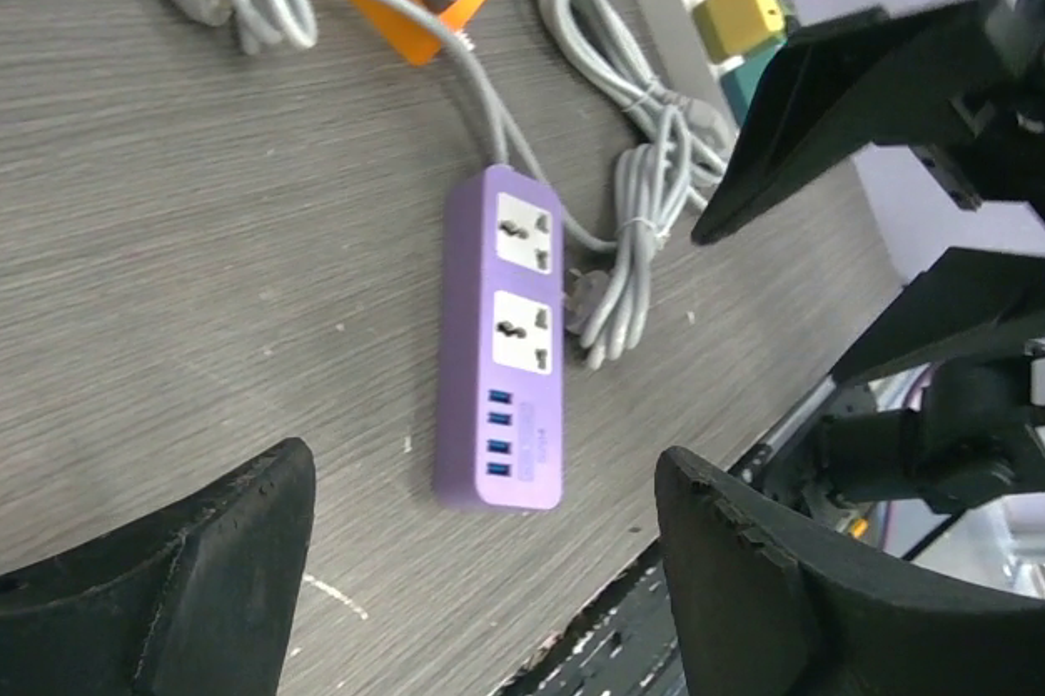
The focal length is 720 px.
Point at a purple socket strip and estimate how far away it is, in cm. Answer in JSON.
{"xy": [501, 322], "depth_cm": 32.2}
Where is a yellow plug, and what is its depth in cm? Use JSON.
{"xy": [737, 15], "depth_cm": 46.2}
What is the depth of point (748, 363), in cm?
49.7
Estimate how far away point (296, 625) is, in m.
0.267
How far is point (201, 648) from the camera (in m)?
0.091
